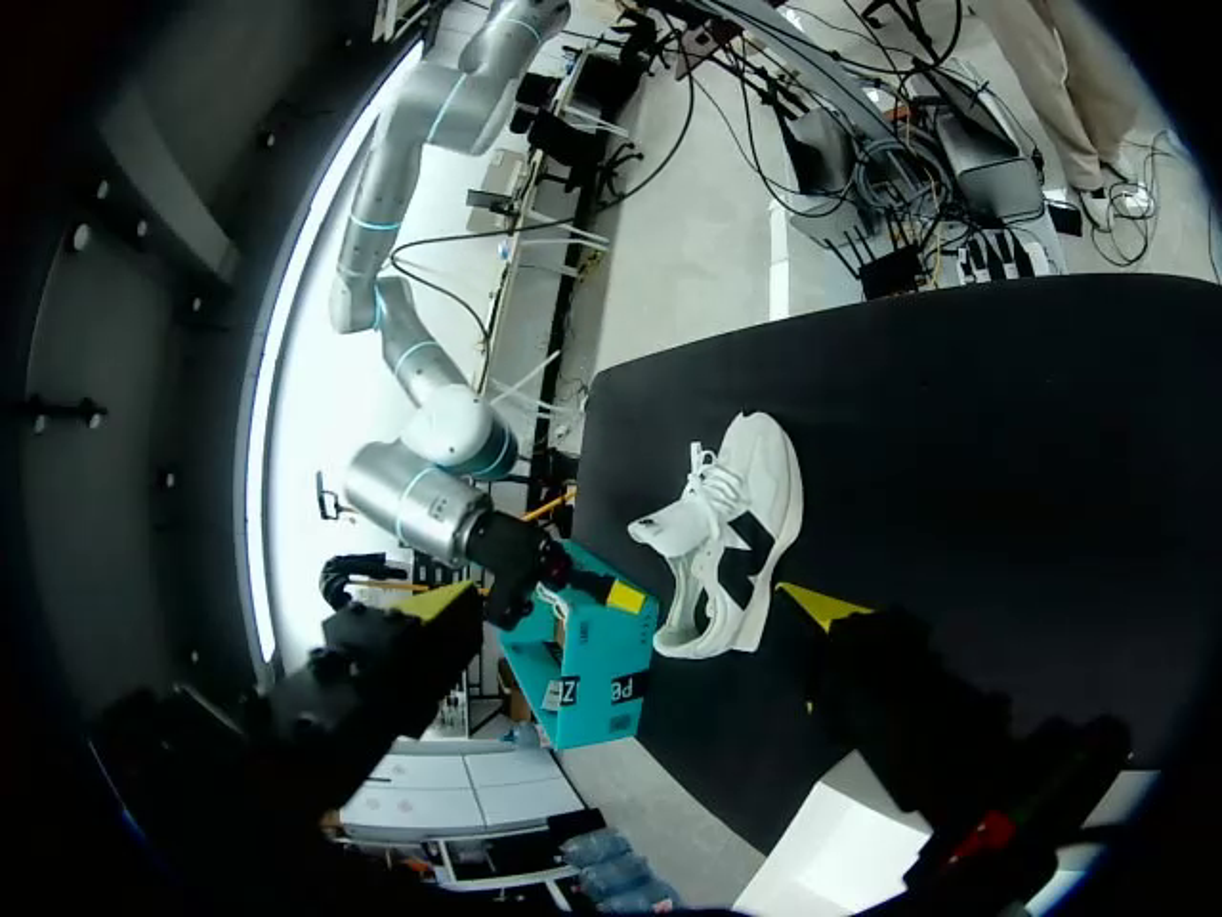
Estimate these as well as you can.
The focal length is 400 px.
[request] How wide should I open the fingers to get around the white fabric tongue (m)? Number only.
[reply] 0.047
